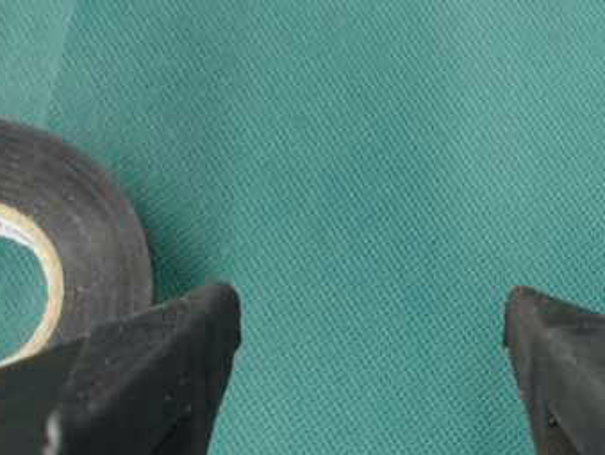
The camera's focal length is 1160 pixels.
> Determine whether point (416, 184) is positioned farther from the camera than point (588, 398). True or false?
True
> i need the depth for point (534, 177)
26.2cm
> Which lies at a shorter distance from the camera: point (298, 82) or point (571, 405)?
Point (571, 405)
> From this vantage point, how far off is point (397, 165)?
26.1cm
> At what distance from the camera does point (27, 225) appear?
23.2cm
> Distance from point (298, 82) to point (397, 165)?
2.9cm
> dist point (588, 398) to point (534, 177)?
15.0cm
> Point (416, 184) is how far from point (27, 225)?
8.4cm
